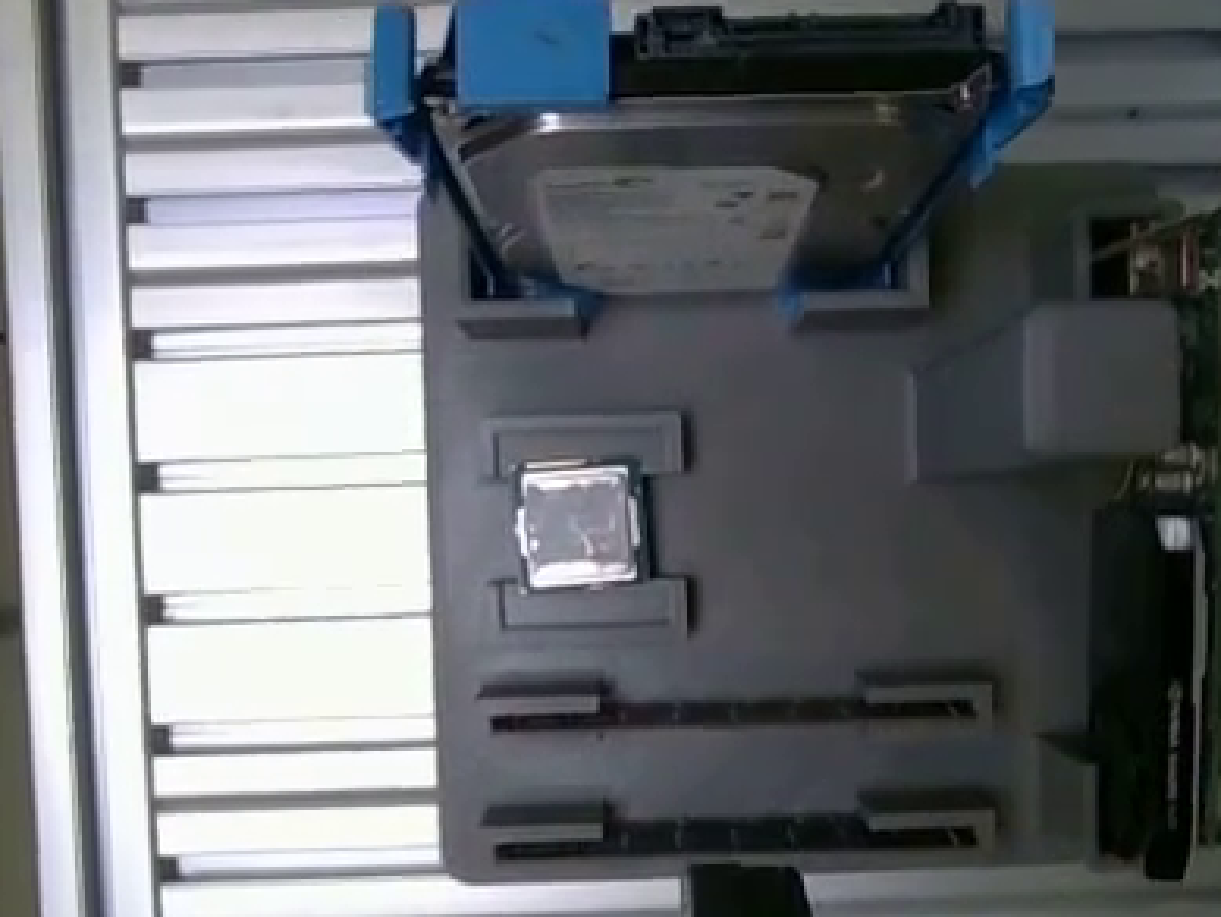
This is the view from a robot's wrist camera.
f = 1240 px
The width across the processor chip at 579,513 works out to 4 centimeters.
The processor chip at 579,513 sits 35 centimeters from the camera.
